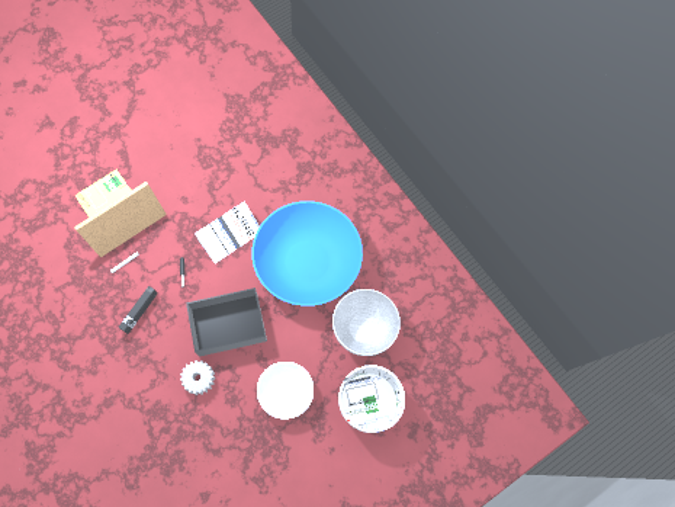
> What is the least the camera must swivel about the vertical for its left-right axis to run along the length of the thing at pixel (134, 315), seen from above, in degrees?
58
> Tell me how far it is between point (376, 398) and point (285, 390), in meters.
0.128
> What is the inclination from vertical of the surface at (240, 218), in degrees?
51
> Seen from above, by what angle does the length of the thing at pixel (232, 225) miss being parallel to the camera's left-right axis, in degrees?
37
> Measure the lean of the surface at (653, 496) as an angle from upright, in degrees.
0
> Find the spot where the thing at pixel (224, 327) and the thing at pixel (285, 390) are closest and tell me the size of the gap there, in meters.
0.038
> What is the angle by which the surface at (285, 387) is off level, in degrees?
0
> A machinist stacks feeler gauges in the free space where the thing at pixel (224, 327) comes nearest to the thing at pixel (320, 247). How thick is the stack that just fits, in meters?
0.013
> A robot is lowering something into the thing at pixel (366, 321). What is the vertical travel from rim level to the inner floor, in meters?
0.043
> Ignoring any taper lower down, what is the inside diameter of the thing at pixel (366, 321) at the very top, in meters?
0.090
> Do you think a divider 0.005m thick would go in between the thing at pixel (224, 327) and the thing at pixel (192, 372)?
yes
